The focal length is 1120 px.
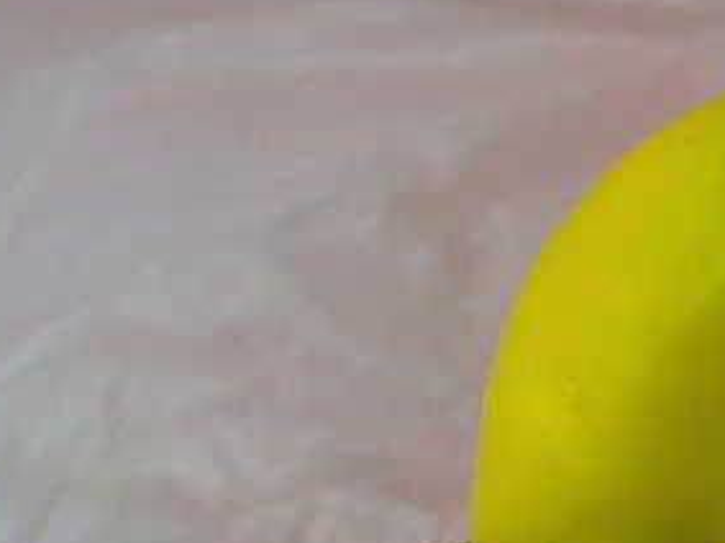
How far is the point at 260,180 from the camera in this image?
11.73 inches

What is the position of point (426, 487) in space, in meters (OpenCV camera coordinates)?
(0.016, 0.053, 0.273)

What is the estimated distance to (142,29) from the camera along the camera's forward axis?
1.032 feet

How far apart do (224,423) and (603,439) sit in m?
0.19

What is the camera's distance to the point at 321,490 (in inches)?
11.11

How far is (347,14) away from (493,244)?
0.07 m

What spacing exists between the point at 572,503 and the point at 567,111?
0.17 m

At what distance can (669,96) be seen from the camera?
0.26m

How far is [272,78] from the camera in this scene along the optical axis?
30.0 cm

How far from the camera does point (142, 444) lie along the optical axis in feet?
0.99

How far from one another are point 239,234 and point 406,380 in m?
0.06

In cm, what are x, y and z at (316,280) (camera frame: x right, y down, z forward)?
(-1.0, 0.3, 28.9)

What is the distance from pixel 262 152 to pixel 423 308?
0.06 metres

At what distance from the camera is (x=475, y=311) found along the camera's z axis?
27.4 cm

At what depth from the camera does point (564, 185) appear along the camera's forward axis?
0.884 feet

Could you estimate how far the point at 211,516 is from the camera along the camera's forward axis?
292 millimetres

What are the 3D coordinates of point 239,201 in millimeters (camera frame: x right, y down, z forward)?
(-29, -17, 299)

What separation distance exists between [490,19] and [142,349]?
0.12m
